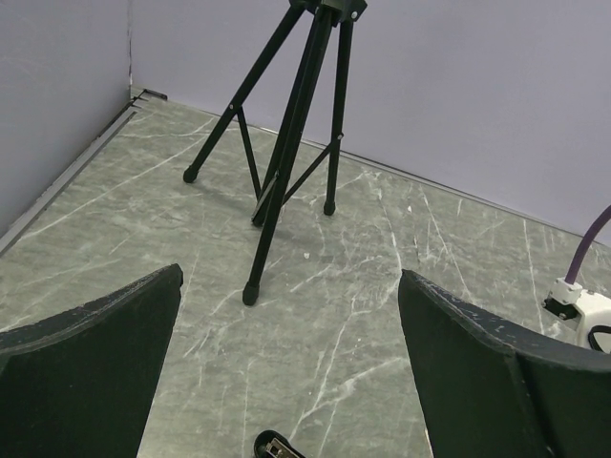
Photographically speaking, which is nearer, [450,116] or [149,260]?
[149,260]

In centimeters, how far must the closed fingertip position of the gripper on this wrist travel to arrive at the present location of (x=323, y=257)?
38.1

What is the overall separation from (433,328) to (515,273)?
0.623 m

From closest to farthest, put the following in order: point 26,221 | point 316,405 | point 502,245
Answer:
point 316,405 → point 26,221 → point 502,245

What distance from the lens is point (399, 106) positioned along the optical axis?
68.8 cm

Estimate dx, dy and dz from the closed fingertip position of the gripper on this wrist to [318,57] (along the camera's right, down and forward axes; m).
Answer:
(0.019, -0.175, 0.188)

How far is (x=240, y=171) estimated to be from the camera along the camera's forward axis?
0.605 m

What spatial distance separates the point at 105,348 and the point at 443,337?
8.8cm

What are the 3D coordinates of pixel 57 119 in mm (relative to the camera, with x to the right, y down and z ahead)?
(-325, -148, 488)

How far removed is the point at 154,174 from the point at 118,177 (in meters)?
0.048

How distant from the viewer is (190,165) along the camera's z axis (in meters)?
0.526

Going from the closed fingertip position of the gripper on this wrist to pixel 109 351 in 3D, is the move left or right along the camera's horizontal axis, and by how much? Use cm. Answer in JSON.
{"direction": "left", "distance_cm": 4.4}

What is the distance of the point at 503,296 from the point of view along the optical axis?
1.928 feet

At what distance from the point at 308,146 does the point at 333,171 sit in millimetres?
219

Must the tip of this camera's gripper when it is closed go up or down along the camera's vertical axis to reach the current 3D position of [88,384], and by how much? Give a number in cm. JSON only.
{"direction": "down", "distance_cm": 1.8}

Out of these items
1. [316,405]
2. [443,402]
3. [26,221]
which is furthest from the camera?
[26,221]

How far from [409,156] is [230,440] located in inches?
23.95

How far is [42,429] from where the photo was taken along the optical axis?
0.072 meters

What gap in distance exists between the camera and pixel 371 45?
24.55 inches

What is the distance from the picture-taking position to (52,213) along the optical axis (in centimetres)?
44.4

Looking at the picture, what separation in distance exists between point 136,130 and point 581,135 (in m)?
0.783

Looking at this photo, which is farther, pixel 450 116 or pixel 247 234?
pixel 450 116

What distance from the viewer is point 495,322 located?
0.091m

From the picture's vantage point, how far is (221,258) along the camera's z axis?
0.474 meters

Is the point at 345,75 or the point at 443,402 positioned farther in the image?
the point at 345,75

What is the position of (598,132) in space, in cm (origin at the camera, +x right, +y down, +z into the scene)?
(53.3, -18.0, 67.1)

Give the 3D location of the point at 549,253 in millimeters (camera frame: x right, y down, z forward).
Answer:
(473, 42, 715)
